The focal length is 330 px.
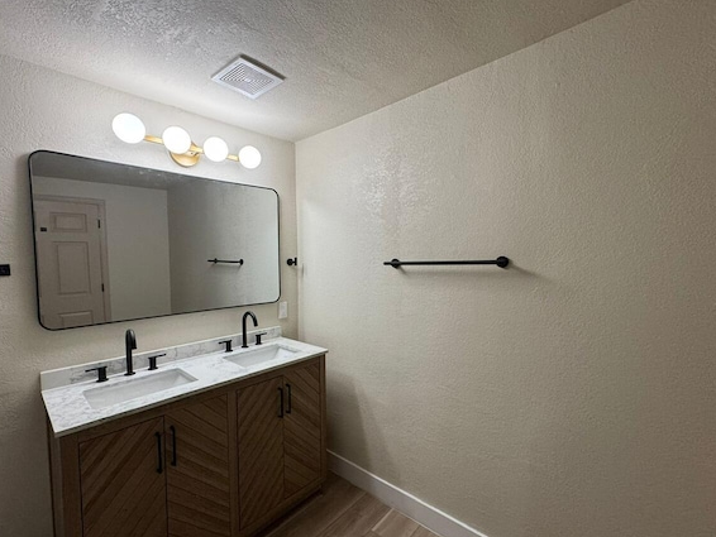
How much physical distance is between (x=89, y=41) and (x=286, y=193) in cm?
127

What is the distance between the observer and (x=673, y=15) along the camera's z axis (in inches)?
43.6

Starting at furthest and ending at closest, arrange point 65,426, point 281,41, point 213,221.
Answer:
point 213,221 > point 281,41 > point 65,426

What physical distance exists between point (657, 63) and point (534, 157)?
422mm

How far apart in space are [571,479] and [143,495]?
66.2 inches

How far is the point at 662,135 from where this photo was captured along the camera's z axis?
114cm

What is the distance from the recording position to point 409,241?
1785 millimetres

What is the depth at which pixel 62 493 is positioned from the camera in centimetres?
108

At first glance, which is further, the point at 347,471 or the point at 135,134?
the point at 347,471

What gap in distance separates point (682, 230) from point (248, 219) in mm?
2056

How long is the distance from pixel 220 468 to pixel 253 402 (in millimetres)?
304

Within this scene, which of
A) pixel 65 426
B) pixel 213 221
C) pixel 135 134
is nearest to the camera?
pixel 65 426

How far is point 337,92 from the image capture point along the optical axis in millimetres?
1686

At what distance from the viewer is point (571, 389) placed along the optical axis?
132cm

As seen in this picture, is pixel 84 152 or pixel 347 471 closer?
pixel 84 152

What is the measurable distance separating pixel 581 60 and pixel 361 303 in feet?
4.85

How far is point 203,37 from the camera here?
4.11ft

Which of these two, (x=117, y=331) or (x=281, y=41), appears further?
(x=117, y=331)

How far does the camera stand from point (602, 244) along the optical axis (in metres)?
1.24

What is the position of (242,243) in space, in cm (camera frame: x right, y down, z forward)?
(-76, -16, 214)

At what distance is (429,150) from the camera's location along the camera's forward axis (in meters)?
1.69

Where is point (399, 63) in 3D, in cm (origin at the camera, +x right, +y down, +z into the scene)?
(17, -88, 147)

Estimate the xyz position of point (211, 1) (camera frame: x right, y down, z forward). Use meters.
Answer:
(-0.48, -0.87, 1.09)
